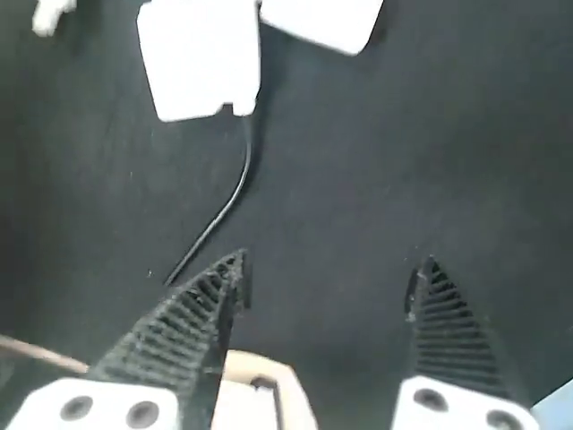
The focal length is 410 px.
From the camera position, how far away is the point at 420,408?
72 mm

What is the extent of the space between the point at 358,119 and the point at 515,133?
83 mm

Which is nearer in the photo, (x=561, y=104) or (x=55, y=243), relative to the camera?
(x=561, y=104)

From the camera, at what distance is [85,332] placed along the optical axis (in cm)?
26.2

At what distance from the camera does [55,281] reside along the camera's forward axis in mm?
248

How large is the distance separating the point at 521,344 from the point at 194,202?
0.23 metres

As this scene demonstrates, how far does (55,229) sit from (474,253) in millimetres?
244

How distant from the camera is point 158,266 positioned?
0.803 ft

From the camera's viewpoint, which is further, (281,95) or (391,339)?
(391,339)

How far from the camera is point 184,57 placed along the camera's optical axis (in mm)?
183

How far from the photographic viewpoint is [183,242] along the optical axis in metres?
0.24

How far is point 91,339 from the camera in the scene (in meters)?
0.26

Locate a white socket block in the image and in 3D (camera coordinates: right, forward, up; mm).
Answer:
[198,58], at (-37, 184, 67)

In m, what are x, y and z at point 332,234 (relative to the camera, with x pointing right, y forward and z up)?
(0.030, 0.237, -0.015)

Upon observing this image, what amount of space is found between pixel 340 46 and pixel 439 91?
0.194 feet

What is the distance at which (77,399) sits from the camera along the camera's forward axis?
0.246 feet

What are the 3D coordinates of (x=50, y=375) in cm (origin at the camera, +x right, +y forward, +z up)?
(-15.5, 27.4, -11.2)

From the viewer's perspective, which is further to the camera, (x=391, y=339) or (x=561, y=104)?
(x=391, y=339)
